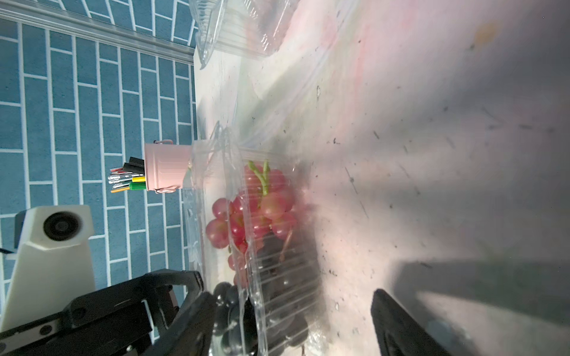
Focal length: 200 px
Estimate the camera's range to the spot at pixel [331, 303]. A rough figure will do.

Roughly 5 in.

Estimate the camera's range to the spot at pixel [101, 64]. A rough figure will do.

Roughly 19 in.

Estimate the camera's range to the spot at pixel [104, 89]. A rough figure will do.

Roughly 19 in.

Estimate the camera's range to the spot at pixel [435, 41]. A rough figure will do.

Roughly 3 in.

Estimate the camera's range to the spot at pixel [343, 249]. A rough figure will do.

Roughly 5 in.

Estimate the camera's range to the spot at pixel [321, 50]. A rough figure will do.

Roughly 5 in.

